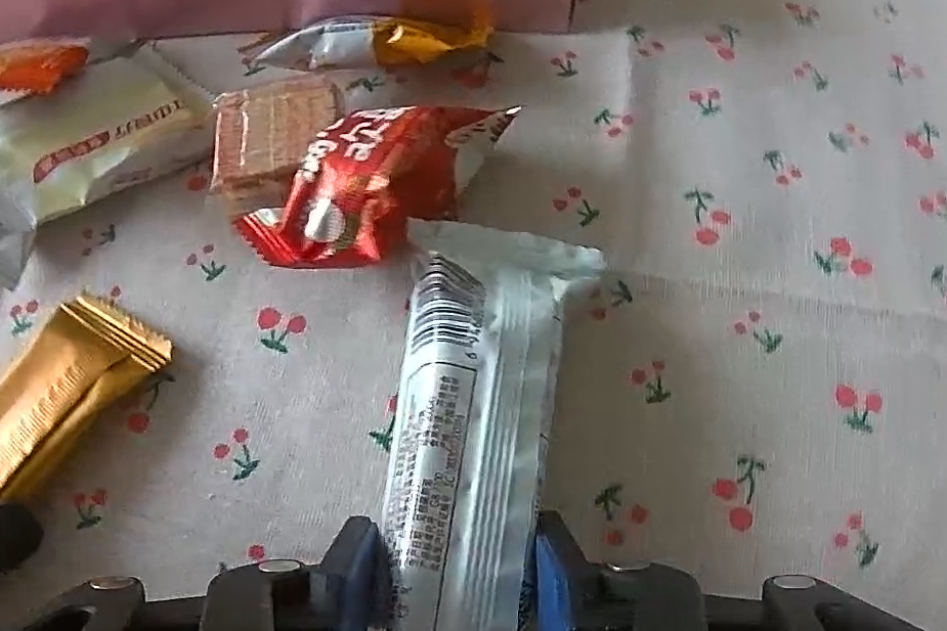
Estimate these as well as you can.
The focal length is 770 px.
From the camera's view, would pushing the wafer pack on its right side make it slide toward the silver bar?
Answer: no
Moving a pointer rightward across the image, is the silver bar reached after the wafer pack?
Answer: yes
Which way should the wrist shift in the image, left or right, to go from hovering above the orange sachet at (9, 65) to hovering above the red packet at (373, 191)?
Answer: right
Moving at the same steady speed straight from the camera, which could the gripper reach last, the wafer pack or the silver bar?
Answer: the wafer pack
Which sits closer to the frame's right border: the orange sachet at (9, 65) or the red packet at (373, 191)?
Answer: the red packet
